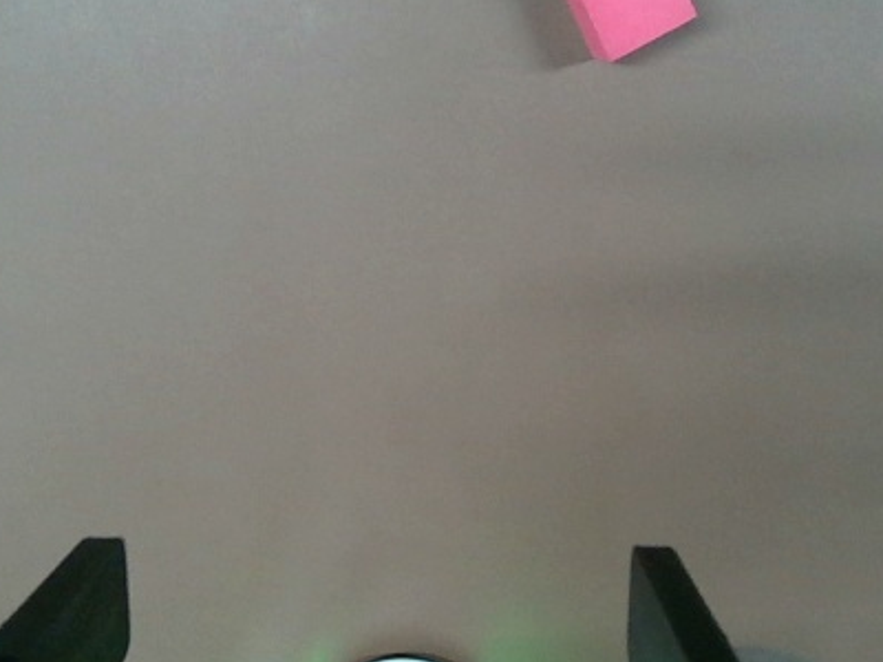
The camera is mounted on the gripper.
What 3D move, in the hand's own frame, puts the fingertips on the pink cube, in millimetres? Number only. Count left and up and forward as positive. (-130, 194, 375)
